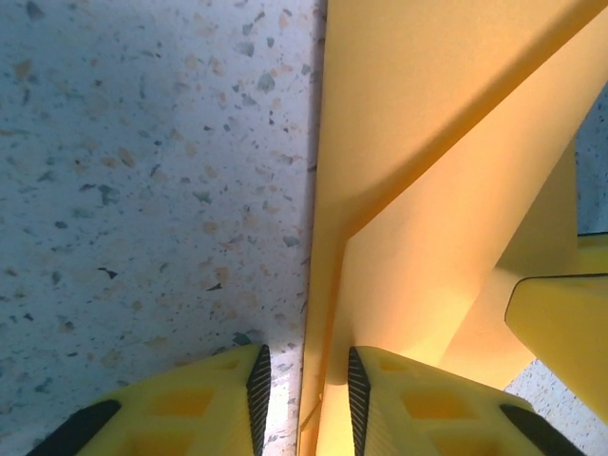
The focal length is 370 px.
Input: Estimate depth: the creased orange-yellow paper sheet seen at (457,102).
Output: About 94 mm.
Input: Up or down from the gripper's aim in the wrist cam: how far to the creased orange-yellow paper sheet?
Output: 59 mm up.
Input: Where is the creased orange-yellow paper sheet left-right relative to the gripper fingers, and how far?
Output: 37 mm to the right.
